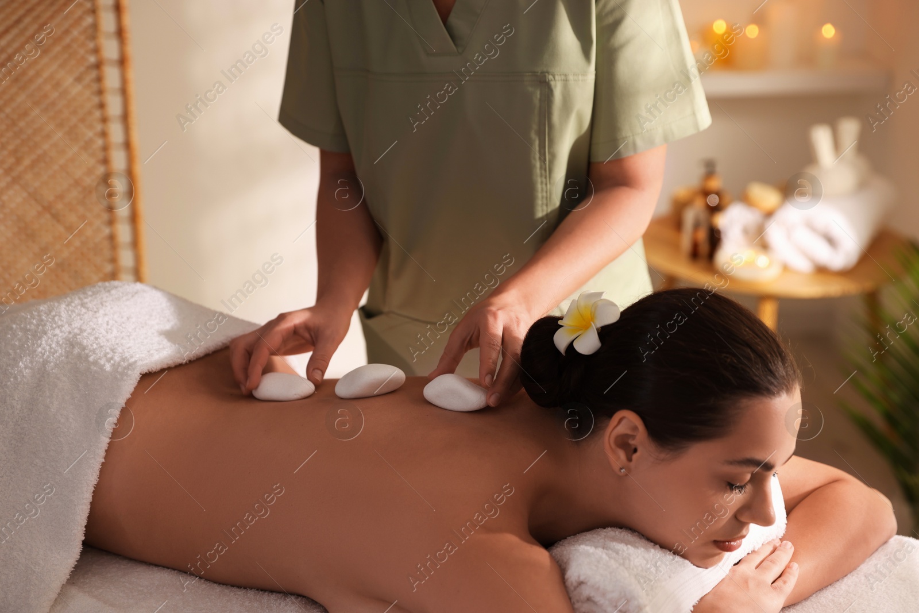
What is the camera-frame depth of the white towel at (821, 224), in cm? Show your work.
Edges: (764, 236), (893, 198)
Actual size parallel to the image plane: about 39.4 cm
Apparent size = sqrt((893 - 764)^2 + (236 - 198)^2) = 134 px
Focal length: about 780 px
Distance from the camera = focal length * actual size / apparent size = 780 * 39.4 / 134 = 229.3 cm
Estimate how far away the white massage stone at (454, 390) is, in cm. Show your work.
Edges: (426, 385), (486, 405)
Actual size parallel to the image plane: about 8.3 cm
Apparent size = sqrt((486 - 426)^2 + (405 - 385)^2) = 63 px
Distance from the camera = focal length * actual size / apparent size = 780 * 8.3 / 63 = 102.8 cm
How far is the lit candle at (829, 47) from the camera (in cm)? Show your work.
Edges: (828, 22), (826, 67)
Actual size parallel to the image plane: about 15.6 cm
Apparent size = sqrt((828 - 826)^2 + (67 - 22)^2) = 45 px
Distance from the camera = focal length * actual size / apparent size = 780 * 15.6 / 45 = 270.4 cm
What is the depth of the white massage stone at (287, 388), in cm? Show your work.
Edges: (253, 390), (315, 390)
Actual size parallel to the image plane: about 8.6 cm
Apparent size = 315 - 253 = 62 px
Distance from the camera = focal length * actual size / apparent size = 780 * 8.6 / 62 = 108.2 cm
